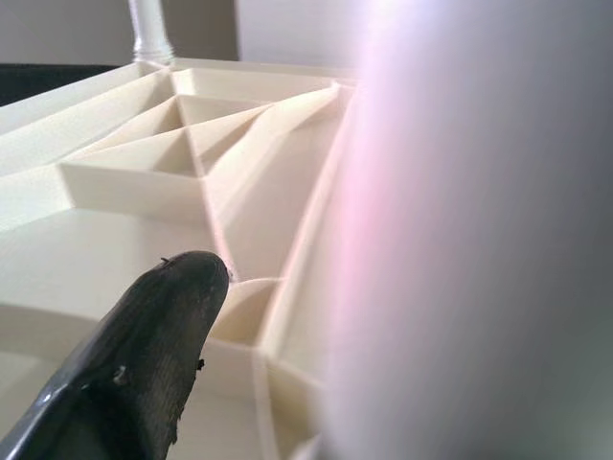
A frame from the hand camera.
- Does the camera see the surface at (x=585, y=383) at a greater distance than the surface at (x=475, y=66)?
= No.
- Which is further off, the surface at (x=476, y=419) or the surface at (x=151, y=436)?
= surface at (x=476, y=419)
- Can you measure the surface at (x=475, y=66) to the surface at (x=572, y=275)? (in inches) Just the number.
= 3.0
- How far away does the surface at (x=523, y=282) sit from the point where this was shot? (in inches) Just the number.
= 4.0
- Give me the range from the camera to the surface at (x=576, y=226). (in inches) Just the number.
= 3.5
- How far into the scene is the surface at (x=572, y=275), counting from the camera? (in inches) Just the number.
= 3.6
